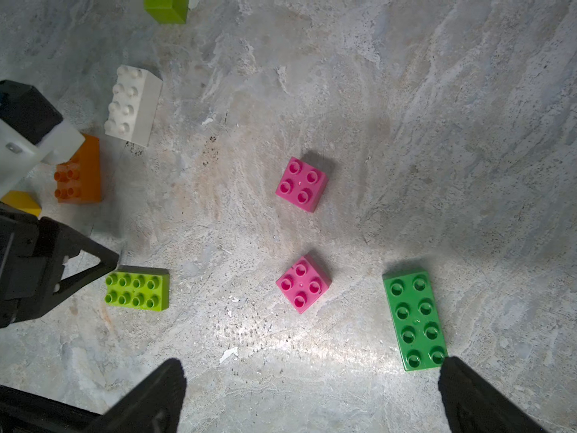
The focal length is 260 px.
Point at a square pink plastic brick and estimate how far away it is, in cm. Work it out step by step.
Pixel: (303, 283)
Edges: (287, 298), (319, 270)
Size in the image = √((319 - 287)² + (298 - 270)²) = 43 px
Physical size ≈ 3.4 cm
Depth = focal length × physical size / size in the image = 260 × 3.4 / 43 = 20.6 cm
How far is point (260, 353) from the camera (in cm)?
22.8
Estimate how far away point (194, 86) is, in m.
0.247
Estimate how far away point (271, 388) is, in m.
0.225
